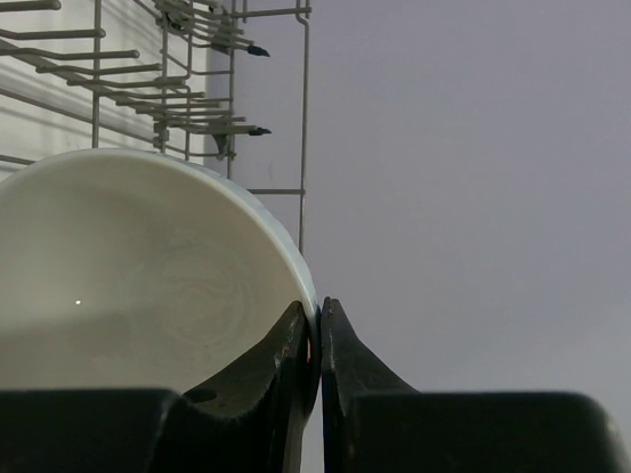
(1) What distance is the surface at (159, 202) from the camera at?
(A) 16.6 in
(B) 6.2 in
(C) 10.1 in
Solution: B
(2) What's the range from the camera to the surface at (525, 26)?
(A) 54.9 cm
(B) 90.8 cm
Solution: A
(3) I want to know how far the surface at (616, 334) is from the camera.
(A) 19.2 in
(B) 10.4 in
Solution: A
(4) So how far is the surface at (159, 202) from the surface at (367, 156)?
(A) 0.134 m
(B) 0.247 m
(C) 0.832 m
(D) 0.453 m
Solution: D
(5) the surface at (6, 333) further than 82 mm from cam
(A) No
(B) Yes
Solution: B
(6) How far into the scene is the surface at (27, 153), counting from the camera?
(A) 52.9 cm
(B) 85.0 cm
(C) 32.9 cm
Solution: C
